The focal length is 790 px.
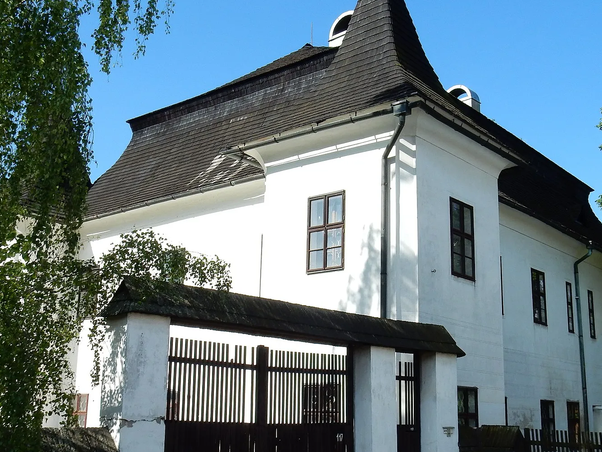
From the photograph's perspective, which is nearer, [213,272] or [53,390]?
[53,390]

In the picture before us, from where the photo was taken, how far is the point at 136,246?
997cm

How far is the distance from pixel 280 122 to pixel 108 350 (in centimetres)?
1015

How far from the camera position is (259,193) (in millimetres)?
17756

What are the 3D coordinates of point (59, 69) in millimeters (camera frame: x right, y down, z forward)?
(-2220, -1443, 7436)

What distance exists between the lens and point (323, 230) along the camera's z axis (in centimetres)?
1529

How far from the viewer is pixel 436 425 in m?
12.0

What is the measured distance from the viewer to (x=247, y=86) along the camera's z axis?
2135cm

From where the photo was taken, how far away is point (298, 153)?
630 inches

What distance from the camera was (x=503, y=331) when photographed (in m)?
17.9

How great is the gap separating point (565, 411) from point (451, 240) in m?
8.80

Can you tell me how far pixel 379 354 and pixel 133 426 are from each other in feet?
13.7

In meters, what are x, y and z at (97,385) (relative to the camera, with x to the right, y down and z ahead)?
(-2.14, 1.68, 8.41)

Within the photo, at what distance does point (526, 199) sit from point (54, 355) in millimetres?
16092

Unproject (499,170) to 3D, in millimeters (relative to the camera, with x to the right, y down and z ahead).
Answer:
(4353, -1224, 17235)

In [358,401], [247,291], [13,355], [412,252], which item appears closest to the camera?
[13,355]

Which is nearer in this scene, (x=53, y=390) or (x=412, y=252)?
(x=53, y=390)

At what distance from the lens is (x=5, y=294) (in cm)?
681

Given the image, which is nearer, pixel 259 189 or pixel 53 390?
pixel 53 390

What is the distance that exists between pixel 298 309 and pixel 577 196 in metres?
20.2

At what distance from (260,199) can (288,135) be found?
2.64 metres

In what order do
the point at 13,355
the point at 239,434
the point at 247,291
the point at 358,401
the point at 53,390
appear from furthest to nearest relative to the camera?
the point at 247,291 → the point at 358,401 → the point at 239,434 → the point at 53,390 → the point at 13,355

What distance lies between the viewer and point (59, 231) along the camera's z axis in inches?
304
